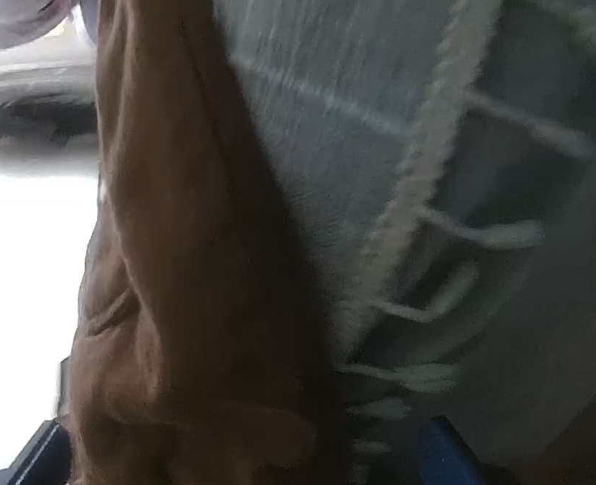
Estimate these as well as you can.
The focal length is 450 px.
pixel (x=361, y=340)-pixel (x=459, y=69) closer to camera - pixel (x=459, y=69)
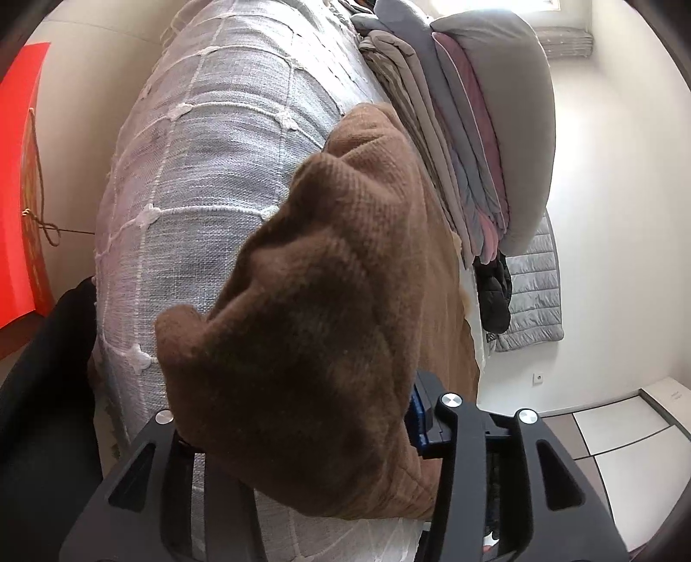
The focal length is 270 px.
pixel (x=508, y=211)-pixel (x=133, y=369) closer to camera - pixel (x=133, y=369)
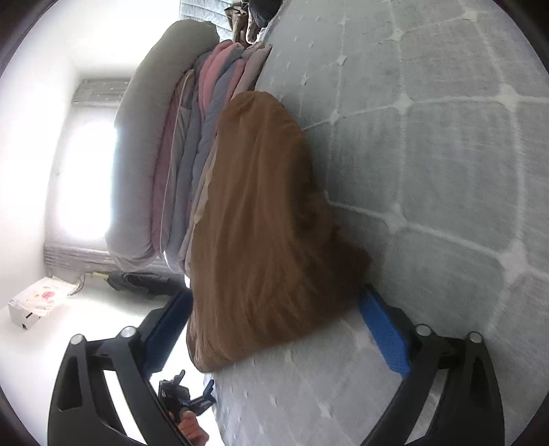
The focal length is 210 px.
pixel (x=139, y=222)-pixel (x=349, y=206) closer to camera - pixel (x=349, y=206)
